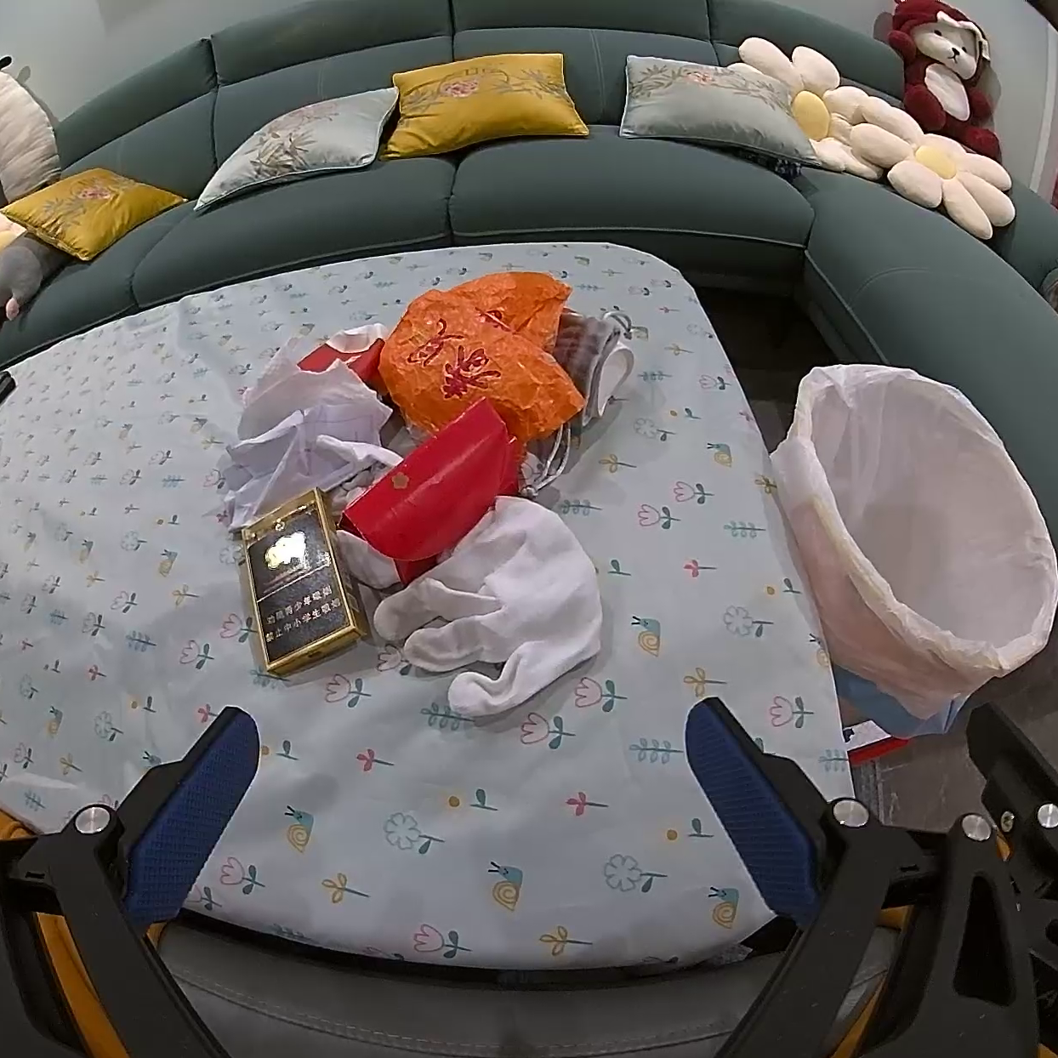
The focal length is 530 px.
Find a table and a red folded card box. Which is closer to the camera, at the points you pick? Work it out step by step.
Table: at (42, 596), depth ≈ 30.3 cm
Red folded card box: at (441, 498), depth ≈ 23.8 cm
Depths: 23.8 < 30.3
Answer: red folded card box
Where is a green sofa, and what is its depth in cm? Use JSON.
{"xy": [467, 205], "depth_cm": 77.3}
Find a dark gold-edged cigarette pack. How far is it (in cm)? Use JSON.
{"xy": [303, 583], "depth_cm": 26.1}
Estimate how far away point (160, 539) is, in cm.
31.5
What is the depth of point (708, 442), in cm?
30.4
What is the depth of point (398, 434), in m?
0.337
